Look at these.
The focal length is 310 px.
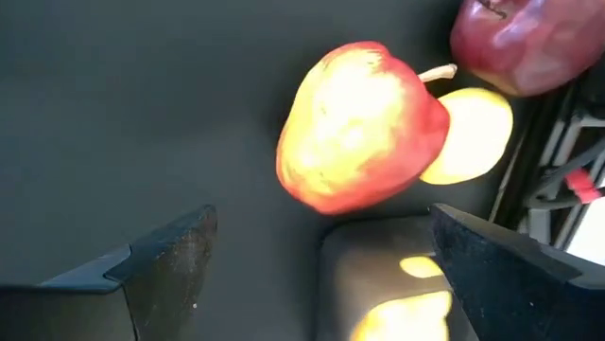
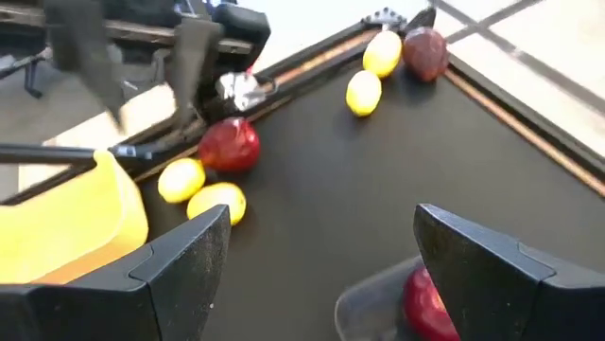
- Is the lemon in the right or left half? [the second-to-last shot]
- Right
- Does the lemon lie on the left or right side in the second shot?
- Left
